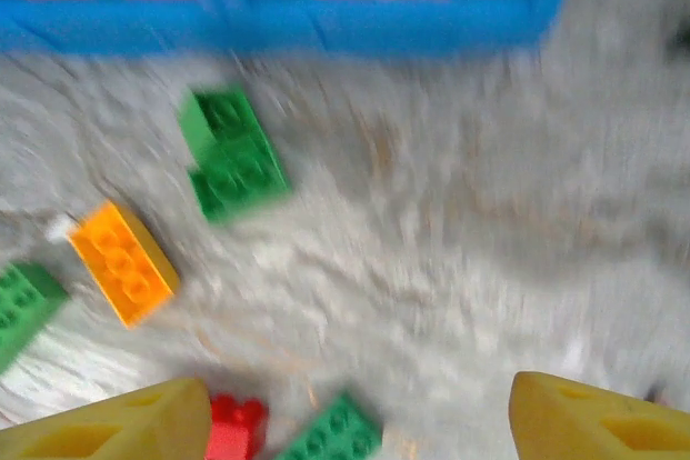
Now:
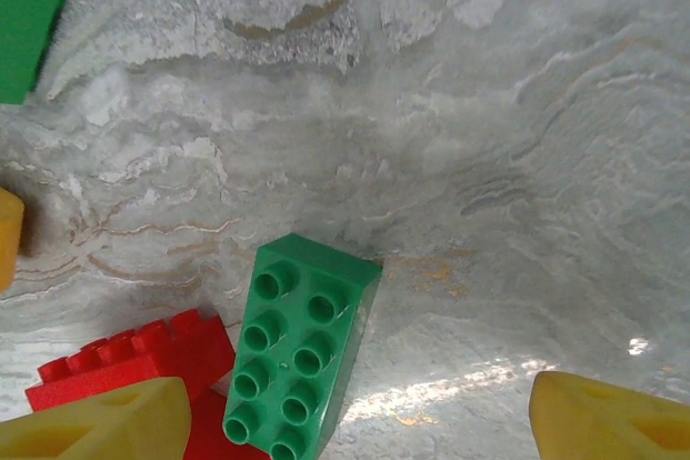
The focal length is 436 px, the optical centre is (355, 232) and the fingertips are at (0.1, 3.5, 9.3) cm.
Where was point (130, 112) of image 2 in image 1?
[285, 273]
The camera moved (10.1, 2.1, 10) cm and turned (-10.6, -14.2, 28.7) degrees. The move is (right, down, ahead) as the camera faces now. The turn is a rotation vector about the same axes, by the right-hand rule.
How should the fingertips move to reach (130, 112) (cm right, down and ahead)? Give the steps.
Match in image 1: (285, 273)
Lens distortion: small
With the camera's turn undone = (285, 273) rotated by (10.6, 14.2, -28.7) degrees = (398, 197)
Disparity in x = 398 − 130 = 268 px
Pixels from centre = 398 − 355 = 43 px
Depth = (focal length × move right − pixels from centre × move ahead) ÷ disparity = (436 × 10.1 − 43 × 10) ÷ 268 = (4403.6 − 430) ÷ 268 = 3973.6 ÷ 268 = 14.8 cm
Right of the camera = (x − centre x) × depth ÷ focal length = (130 − 355) × 14.8 ÷ 436 = -7.6 cm
Down from the camera = (y − centre y) × depth ÷ focal length = (112 − 232) × 14.8 ÷ 436 = -4.1 cm
From the fingertips = (right, down, depth) − fingertips = (-7.6, -4.1, 14.8) − (0.1, 3.5, 9.3) = (-7.7, -7.6, 5.5) cm
If I closed now, would that point be between the fingertips? no
